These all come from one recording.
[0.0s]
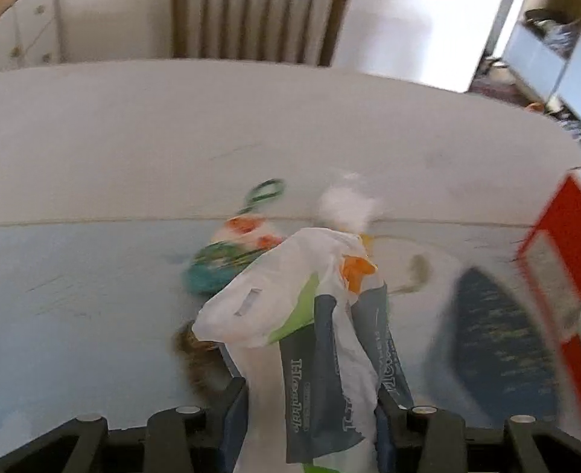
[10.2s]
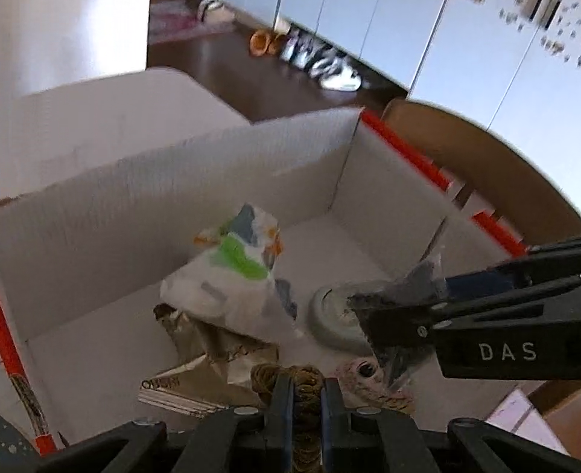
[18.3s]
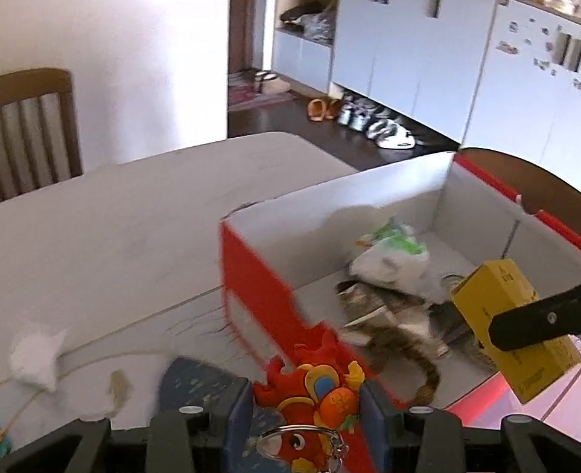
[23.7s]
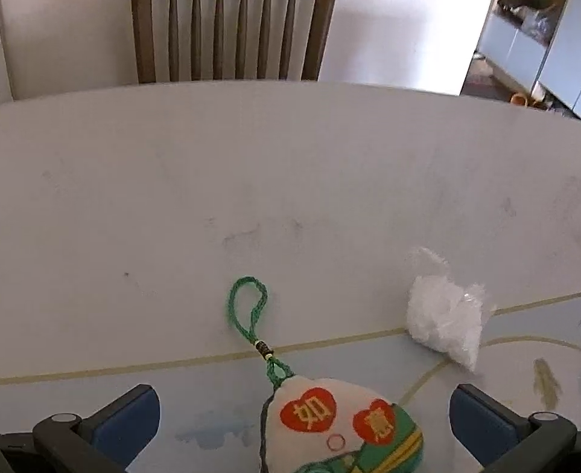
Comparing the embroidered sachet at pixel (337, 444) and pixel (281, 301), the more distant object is pixel (281, 301).
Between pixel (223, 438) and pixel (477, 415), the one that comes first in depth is pixel (477, 415).
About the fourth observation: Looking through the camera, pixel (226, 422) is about 201 millimeters away.
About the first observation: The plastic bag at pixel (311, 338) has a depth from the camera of 134 millimeters.
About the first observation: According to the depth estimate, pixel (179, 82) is 526 millimeters from the camera.
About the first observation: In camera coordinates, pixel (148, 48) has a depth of 1161 millimeters.
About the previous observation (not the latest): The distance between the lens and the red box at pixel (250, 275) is 320 millimeters.
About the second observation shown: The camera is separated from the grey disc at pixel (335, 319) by 312 millimeters.
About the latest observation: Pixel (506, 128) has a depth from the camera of 459 millimeters.
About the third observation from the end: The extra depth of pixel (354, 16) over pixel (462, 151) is 1504 millimeters.
